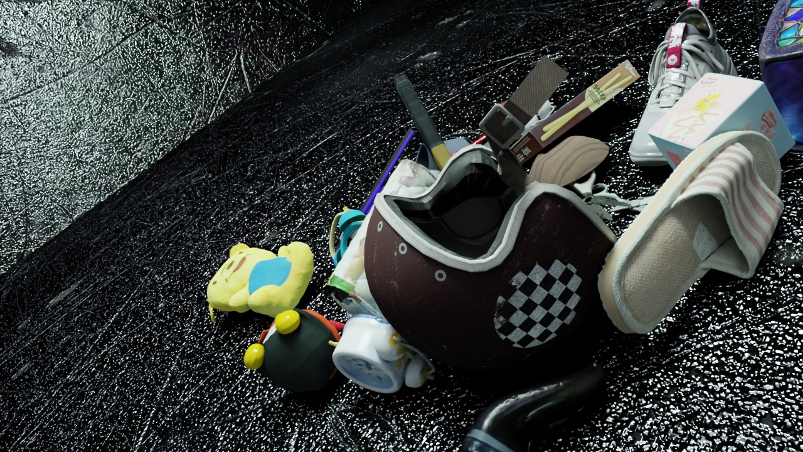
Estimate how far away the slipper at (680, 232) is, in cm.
52.6
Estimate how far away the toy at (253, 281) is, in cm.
91.8
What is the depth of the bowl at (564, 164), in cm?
80.0
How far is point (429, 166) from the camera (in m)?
0.90
